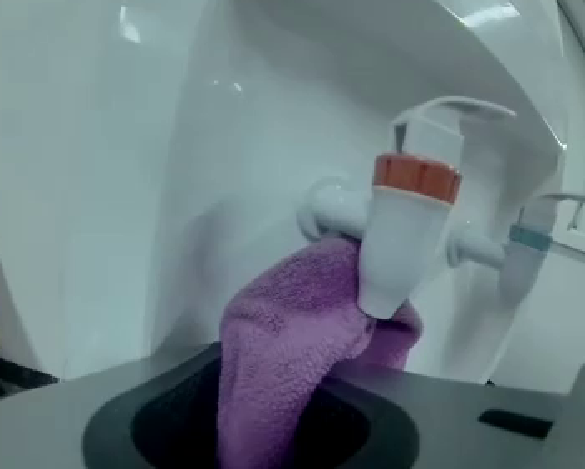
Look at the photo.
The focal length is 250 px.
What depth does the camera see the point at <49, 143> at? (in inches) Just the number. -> 11.4
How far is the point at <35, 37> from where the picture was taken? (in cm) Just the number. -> 21.9
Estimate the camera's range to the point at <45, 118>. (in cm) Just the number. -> 27.4
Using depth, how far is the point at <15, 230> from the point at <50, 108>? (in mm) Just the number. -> 244
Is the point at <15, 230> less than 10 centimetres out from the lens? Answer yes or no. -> No
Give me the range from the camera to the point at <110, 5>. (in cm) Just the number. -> 25.7
